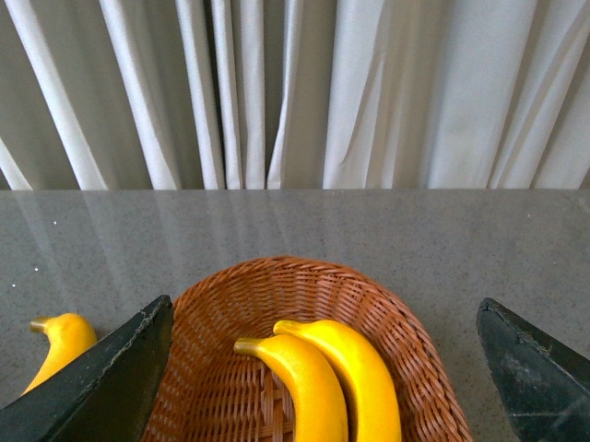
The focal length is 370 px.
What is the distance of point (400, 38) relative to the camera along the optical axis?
0.490 meters

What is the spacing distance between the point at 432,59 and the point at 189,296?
465 millimetres

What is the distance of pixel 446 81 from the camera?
0.533 m

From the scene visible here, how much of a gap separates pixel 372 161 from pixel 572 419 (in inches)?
21.76

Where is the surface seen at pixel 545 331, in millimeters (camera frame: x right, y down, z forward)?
(259, 110, 377)

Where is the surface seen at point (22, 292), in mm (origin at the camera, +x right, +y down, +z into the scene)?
(-328, 81, 437)

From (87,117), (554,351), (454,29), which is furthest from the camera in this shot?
(87,117)

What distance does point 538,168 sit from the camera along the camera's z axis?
606 millimetres

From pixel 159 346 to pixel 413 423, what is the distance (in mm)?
238

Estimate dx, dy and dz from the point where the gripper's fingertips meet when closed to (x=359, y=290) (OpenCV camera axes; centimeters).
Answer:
(5.3, 3.9, 24.7)

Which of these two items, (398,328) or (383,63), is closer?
(398,328)

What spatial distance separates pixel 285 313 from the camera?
14.86 inches

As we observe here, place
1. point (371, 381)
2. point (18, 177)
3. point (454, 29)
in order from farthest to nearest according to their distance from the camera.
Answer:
point (18, 177)
point (454, 29)
point (371, 381)

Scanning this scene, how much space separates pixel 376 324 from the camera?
332mm

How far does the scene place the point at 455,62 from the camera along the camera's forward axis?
0.513 m

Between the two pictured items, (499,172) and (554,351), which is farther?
(499,172)

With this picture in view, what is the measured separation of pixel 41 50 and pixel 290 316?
0.517 m

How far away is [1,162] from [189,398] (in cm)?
57.9

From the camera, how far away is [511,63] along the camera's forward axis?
1.606 feet

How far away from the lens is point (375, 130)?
0.556m

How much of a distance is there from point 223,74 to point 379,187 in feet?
1.026

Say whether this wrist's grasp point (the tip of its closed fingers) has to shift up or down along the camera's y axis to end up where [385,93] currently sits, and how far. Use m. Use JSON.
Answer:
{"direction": "up", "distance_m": 0.213}

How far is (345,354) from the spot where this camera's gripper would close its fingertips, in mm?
214

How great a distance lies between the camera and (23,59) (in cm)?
55.6

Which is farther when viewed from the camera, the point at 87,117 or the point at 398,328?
the point at 87,117

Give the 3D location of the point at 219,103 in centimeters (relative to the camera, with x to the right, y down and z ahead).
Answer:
(-11.9, -19.3, 58.1)

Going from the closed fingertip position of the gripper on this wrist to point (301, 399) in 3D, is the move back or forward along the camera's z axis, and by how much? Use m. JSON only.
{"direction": "forward", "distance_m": 0.164}
